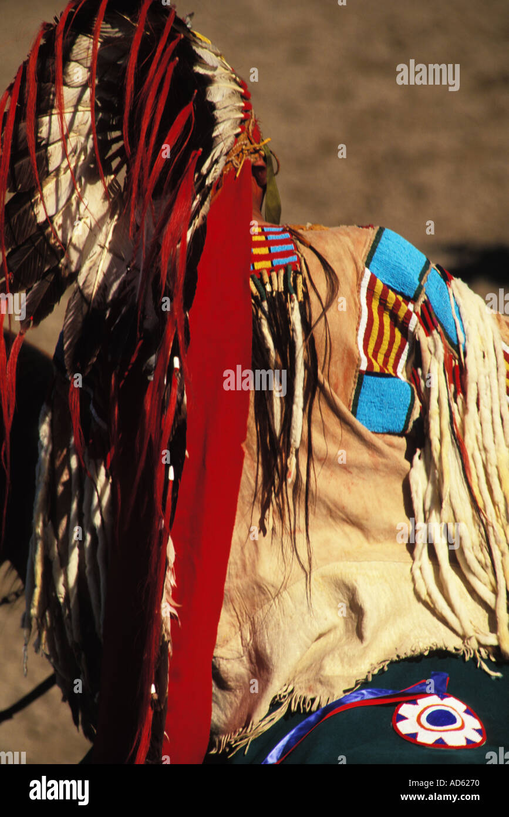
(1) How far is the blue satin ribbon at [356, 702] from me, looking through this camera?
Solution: around 131 cm
